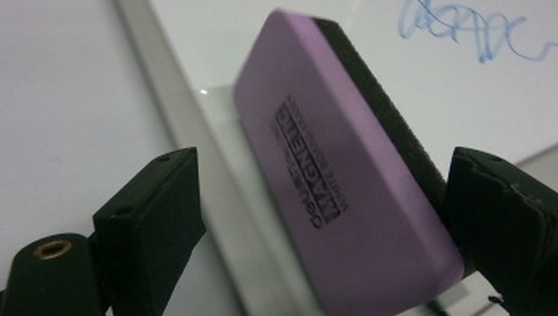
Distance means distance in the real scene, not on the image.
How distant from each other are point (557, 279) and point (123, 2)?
23.4cm

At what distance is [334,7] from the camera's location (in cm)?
24.6

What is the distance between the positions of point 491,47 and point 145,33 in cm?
23.9

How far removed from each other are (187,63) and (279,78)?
77 mm

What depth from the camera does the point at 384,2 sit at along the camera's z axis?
262 mm

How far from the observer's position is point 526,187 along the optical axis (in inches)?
2.75

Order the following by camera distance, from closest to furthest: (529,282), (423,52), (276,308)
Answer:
(529,282) < (276,308) < (423,52)

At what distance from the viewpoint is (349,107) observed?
108 millimetres

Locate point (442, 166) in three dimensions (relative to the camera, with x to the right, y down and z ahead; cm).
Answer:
(8.7, 0.5, 18.2)

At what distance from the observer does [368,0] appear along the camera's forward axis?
0.851 ft

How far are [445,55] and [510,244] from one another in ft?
0.662

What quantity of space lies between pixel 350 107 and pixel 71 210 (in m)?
0.115

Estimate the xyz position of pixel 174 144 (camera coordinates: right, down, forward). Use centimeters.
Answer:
(-4.8, -0.6, 16.5)

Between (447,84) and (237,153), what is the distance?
0.146m

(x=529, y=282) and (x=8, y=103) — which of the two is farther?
(x=8, y=103)

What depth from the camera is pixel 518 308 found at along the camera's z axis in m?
0.068

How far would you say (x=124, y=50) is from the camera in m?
0.192

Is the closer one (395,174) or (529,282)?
(529,282)

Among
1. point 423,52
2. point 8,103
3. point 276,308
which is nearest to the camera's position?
point 276,308

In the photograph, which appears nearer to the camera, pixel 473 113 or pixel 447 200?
pixel 447 200

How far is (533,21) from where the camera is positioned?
290 millimetres

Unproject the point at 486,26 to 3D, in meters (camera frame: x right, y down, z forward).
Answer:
(0.164, -0.104, 0.270)

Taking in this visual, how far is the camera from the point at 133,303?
71 millimetres
